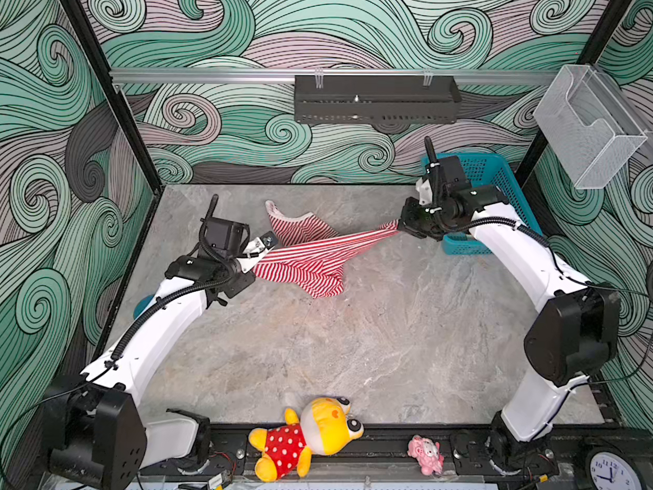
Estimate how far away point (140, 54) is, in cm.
94.7
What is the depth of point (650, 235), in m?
0.780
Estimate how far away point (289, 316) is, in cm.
95.4
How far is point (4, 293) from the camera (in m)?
0.681
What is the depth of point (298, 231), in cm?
109.3
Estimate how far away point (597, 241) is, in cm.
92.3
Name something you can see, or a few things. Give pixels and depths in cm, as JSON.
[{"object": "small pink plush toy", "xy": [429, 455], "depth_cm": 71.6}, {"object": "yellow plush toy red dress", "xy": [324, 427], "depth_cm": 71.2}, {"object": "black perforated metal shelf", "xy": [427, 98], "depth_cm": 97.0}]
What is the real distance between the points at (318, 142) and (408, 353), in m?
0.647
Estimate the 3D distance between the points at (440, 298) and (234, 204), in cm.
66.5
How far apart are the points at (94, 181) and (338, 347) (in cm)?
72.9
